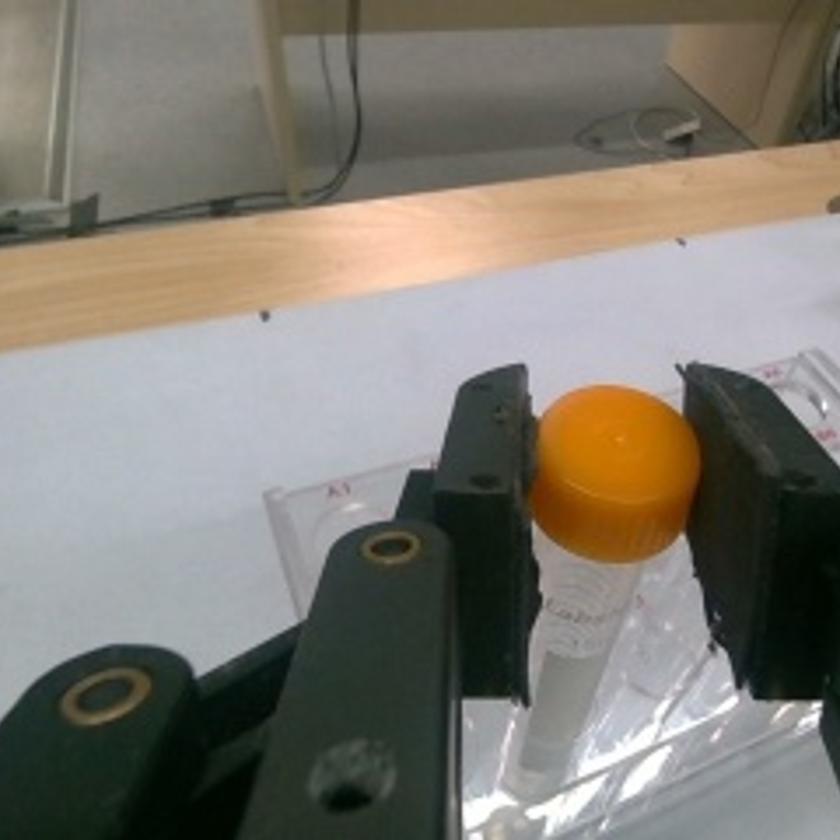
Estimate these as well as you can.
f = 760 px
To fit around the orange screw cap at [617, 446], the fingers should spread 2.0 cm.
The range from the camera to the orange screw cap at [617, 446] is 10.0 cm.
